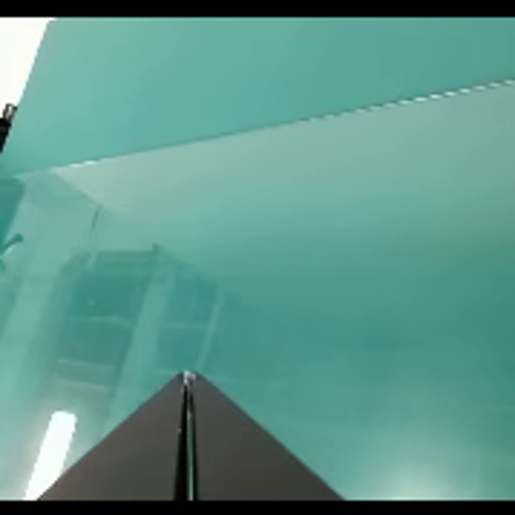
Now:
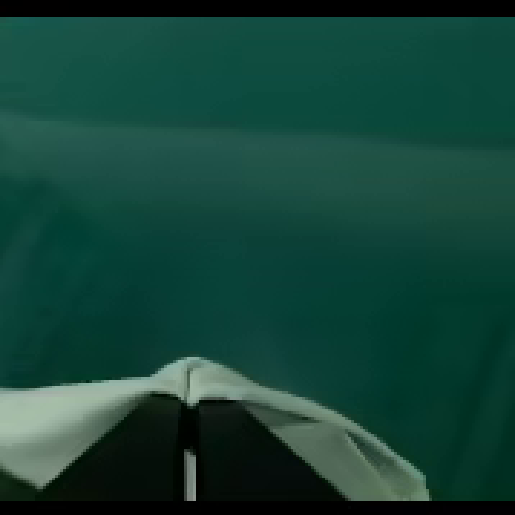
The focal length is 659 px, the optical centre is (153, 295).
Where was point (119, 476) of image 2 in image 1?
on the gripper
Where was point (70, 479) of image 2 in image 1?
on the gripper
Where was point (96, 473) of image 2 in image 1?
on the gripper
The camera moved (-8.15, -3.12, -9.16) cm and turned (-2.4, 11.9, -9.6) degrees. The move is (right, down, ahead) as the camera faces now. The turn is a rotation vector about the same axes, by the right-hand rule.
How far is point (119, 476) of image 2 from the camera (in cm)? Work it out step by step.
Match in image 1: it moves with the camera, so can't triangulate
Depth ≈ 10.9 cm
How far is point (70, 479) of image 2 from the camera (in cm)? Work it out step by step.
Match in image 1: it moves with the camera, so can't triangulate
Depth ≈ 10.8 cm
